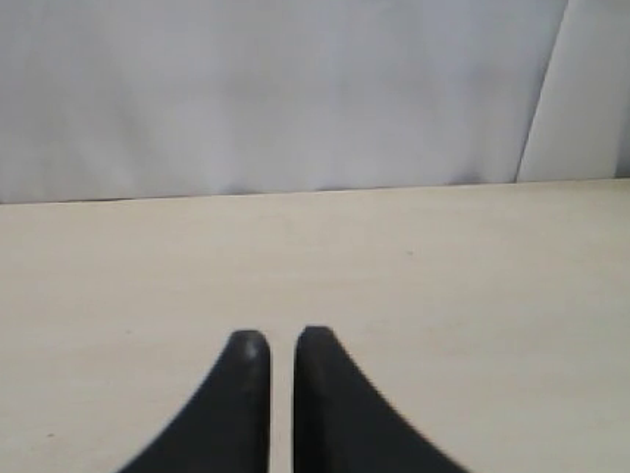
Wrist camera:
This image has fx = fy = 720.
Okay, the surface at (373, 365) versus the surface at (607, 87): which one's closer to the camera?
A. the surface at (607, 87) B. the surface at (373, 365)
B

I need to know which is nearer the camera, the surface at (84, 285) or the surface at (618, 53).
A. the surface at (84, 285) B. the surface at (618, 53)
A

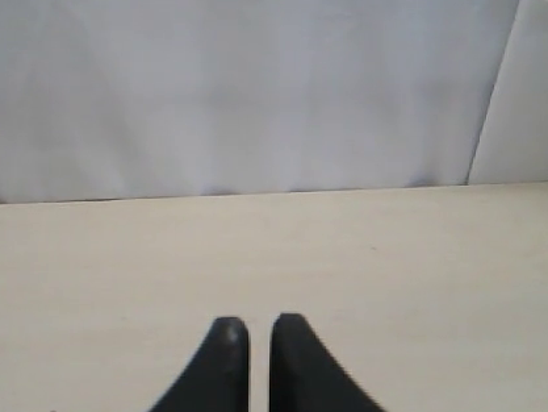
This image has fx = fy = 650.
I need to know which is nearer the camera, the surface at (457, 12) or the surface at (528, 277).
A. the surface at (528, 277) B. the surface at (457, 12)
A

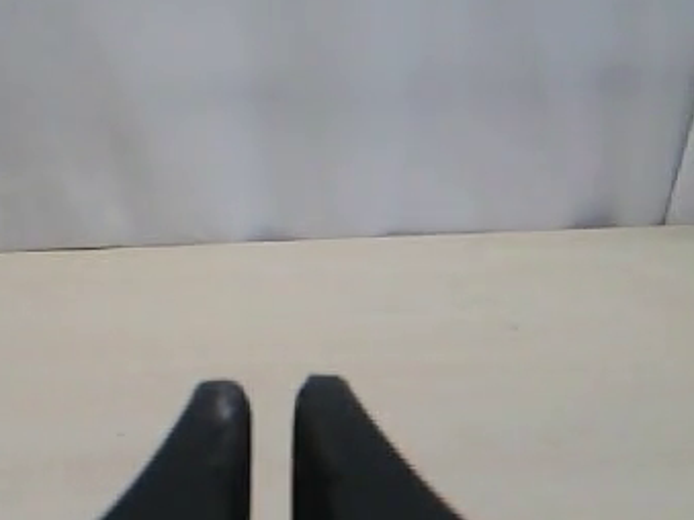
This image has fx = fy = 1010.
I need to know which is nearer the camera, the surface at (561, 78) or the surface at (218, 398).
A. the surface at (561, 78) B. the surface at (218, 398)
B

